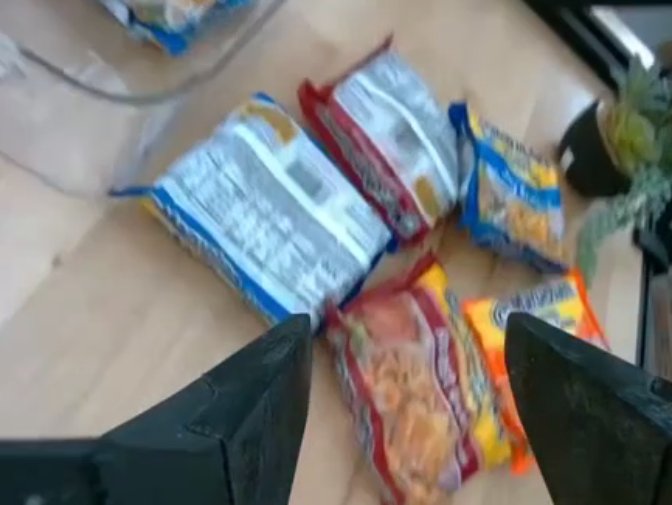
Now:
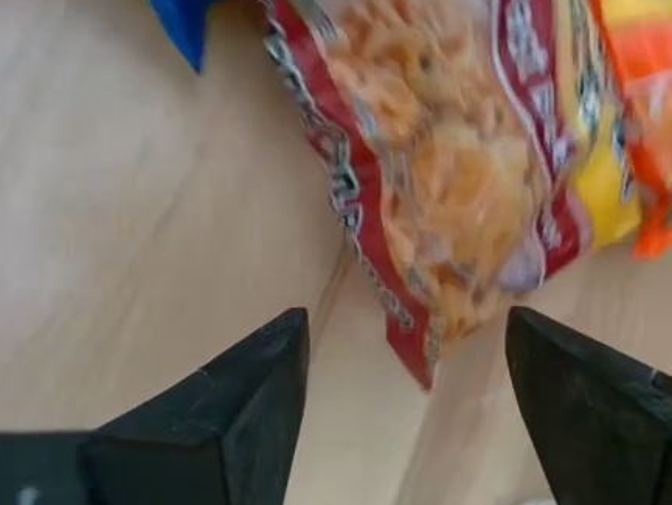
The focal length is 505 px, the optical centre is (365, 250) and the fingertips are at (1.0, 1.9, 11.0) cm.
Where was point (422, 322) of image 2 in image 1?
[402, 502]
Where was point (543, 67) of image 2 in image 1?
[453, 381]
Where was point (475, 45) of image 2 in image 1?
[425, 372]
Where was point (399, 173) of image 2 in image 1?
[392, 425]
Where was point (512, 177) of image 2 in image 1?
[442, 430]
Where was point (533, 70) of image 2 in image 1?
[449, 382]
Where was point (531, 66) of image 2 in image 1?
[448, 380]
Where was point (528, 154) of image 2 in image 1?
[448, 419]
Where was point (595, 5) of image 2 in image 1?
[479, 342]
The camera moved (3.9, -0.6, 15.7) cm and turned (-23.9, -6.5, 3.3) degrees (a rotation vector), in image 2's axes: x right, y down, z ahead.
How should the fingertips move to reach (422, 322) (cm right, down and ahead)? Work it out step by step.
Match in image 1: (402, 502)
Lens distortion: small
With the camera's turn undone = (402, 502) rotated by (23.9, 6.5, -3.3) degrees = (462, 271)
Parallax in y = 271 - 322 = -51 px
Pixels from centre = 271 - 250 = 21 px
Depth = (focal length * move down - pixels from centre * move ahead) / parallax = (505 * (-0.6) - 21 * 15.7) / (-51) = (-303 - 329.7) / (-51) = -632.7 / (-51) = 12.4 cm
Right of the camera = (x - centre x) * depth / focal length = (422 - 365) * 12.4 / 505 = 1.4 cm
Down from the camera = (y - centre y) * depth / focal length = (322 - 250) * 12.4 / 505 = 1.8 cm
Offset = (right, down, depth) - fingertips = (1.4, 1.8, 12.4) - (1.0, 1.9, 11.0) = (0.4, -0.1, 1.4) cm
Would closing now pinch that exact spot? maybe
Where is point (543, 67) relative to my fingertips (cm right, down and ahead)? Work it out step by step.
Match in image 1: (453, 381)
Lens distortion: small
With the camera's turn undone = (453, 381) rotated by (23.9, 6.5, -3.3) degrees = (514, 160)
Parallax in y = 160 - 67 = 93 px
Pixels from centre = 160 - 250 = -90 px
Depth = (focal length * move down - pixels from centre * move ahead) / parallax = (505 * (-0.6) - (-90) * 15.7) / 93 = (-303 - (-1413)) / 93 = 1110 / 93 = 11.9 cm
Right of the camera = (x - centre x) * depth / focal length = (543 - 365) * 11.9 / 505 = 4.2 cm
Down from the camera = (y - centre y) * depth / focal length = (67 - 250) * 11.9 / 505 = -4.3 cm
Offset = (right, down, depth) - fingertips = (4.2, -4.3, 11.9) - (1.0, 1.9, 11.0) = (3.2, -6.2, 0.9) cm
Would closing now pinch that exact spot? no
